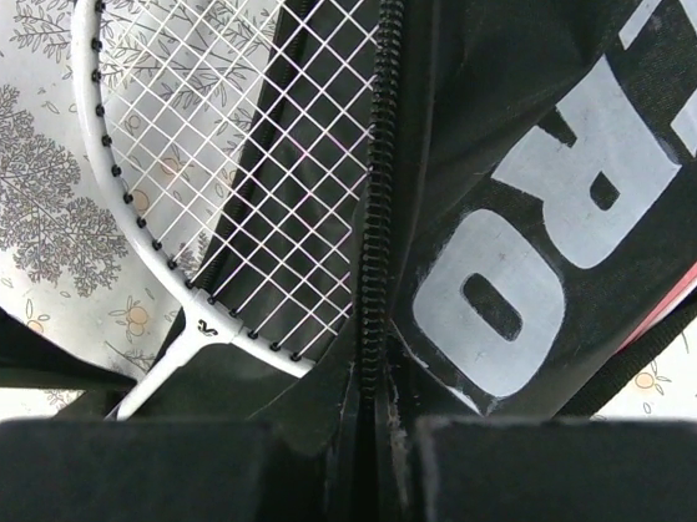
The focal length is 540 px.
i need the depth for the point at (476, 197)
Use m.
0.222
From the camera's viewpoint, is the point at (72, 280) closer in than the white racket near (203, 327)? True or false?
False.
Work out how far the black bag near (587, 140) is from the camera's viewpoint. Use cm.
20.9
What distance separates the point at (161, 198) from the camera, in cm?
26.8
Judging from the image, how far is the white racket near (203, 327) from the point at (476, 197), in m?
0.120
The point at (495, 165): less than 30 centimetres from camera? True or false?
True.
